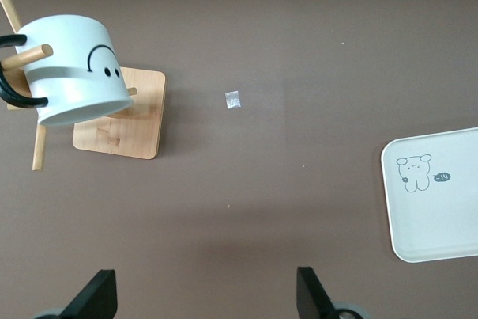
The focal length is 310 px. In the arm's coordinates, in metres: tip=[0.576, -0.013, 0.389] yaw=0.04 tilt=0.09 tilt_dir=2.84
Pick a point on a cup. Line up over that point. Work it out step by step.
Cup: at (75, 68)
Where the gripper would land: (240, 181)
Gap right in the picture ~ -0.137 m
Gap up in the picture ~ 0.143 m
Picture right, in the arm's axes = (cos(yaw), sin(yaw)) = (cos(0.04), sin(0.04)) = (0.999, 0.040)
Picture up, in the arm's axes = (-sin(yaw), cos(yaw)) = (-0.040, 0.999)
Move = gap right * picture right + gap up * picture up = -0.137 * (0.999, 0.040) + 0.143 * (-0.040, 0.999) = (-0.143, 0.137) m
New position = tip + move = (0.576, -0.013) + (-0.143, 0.137) = (0.433, 0.124) m
Distance to move = sqrt((-0.143)**2 + 0.137**2) = 0.198 m
Already lined up (within 0.02 m)? 0.198 >= 0.02, so no
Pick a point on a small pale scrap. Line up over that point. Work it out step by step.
Small pale scrap: at (232, 100)
Where the gripper would land: (240, 181)
Gap right in the picture ~ -0.012 m
Gap up in the picture ~ 0.145 m
Picture right, in the arm's axes = (cos(yaw), sin(yaw)) = (cos(0.04), sin(0.04)) = (0.999, 0.040)
Picture up, in the arm's axes = (-sin(yaw), cos(yaw)) = (-0.040, 0.999)
Move = gap right * picture right + gap up * picture up = -0.012 * (0.999, 0.040) + 0.145 * (-0.040, 0.999) = (-0.018, 0.144) m
New position = tip + move = (0.576, -0.013) + (-0.018, 0.144) = (0.558, 0.131) m
Distance to move = sqrt((-0.018)**2 + 0.144**2) = 0.145 m
Already lined up (within 0.02 m)? 0.145 >= 0.02, so no
